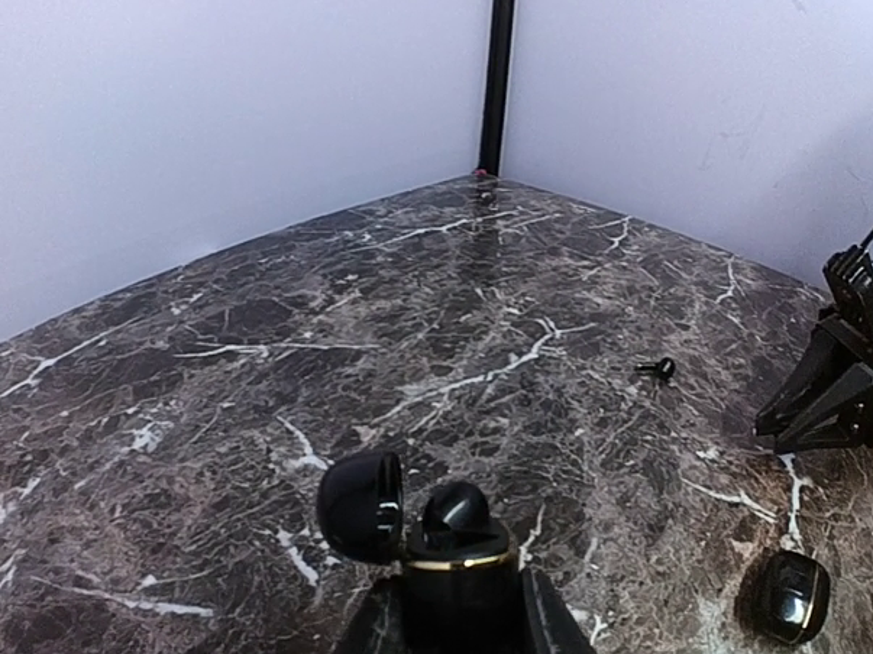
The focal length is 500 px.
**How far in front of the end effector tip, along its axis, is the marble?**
32.9 cm

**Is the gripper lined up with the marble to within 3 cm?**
no

